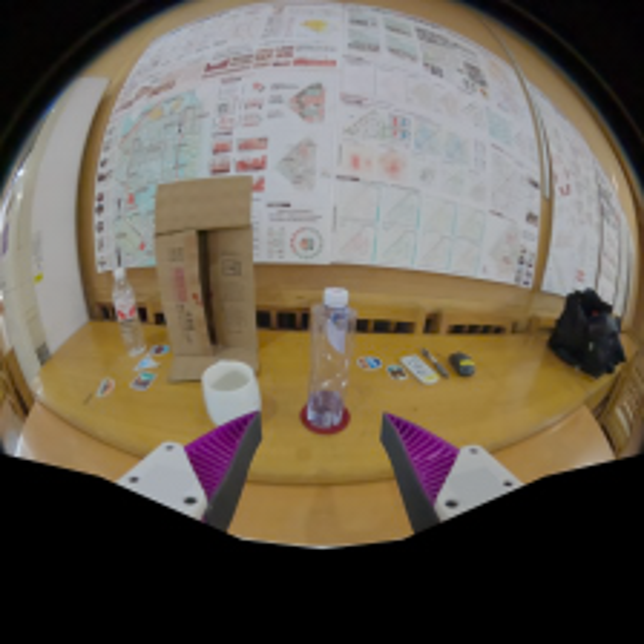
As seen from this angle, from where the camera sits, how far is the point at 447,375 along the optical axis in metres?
0.55

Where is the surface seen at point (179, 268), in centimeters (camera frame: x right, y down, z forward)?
(-29.5, -10.8, 45.4)

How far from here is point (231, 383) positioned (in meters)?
0.40

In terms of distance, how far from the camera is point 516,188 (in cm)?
57.2

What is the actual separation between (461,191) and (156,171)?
36.10 inches

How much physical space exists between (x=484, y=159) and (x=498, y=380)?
2.213 ft

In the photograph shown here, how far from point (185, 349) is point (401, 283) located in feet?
2.06

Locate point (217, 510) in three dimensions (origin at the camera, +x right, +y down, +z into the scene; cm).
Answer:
(-3.9, 7.0, 6.6)

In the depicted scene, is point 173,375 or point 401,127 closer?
point 173,375

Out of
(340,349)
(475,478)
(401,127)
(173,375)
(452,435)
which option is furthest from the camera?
(401,127)

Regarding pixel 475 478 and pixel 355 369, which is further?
pixel 355 369

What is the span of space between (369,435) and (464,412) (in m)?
0.22

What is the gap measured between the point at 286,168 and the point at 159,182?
390mm

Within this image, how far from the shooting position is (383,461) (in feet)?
1.13

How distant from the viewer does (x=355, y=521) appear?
27.9 centimetres

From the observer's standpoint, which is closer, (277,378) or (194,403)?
(194,403)

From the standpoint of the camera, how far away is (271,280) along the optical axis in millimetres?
707

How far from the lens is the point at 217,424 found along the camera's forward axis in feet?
1.20

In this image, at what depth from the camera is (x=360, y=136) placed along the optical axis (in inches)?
20.87

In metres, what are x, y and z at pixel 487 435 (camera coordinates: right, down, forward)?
(0.324, 0.225, 0.374)

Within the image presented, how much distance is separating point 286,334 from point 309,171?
0.45 m

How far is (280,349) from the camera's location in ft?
2.07

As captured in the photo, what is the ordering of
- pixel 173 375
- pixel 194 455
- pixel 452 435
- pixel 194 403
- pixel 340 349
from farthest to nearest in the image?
1. pixel 173 375
2. pixel 194 403
3. pixel 452 435
4. pixel 340 349
5. pixel 194 455
